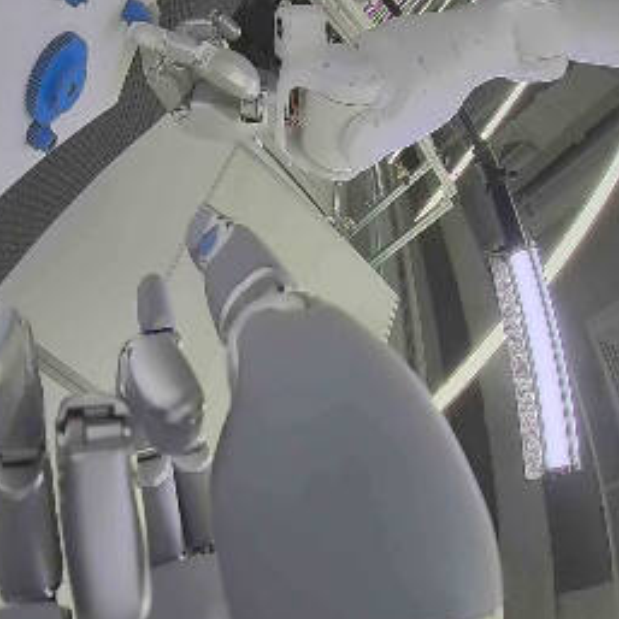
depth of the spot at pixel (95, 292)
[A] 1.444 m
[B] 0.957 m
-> [B] 0.957 m
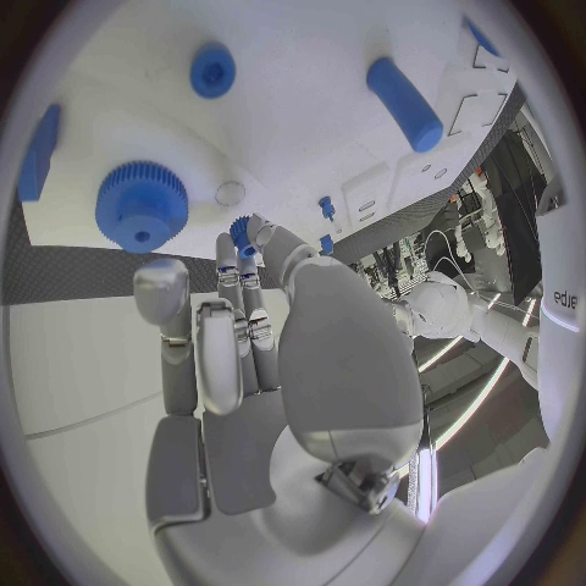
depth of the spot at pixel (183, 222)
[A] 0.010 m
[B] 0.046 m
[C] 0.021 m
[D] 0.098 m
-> [D] 0.098 m
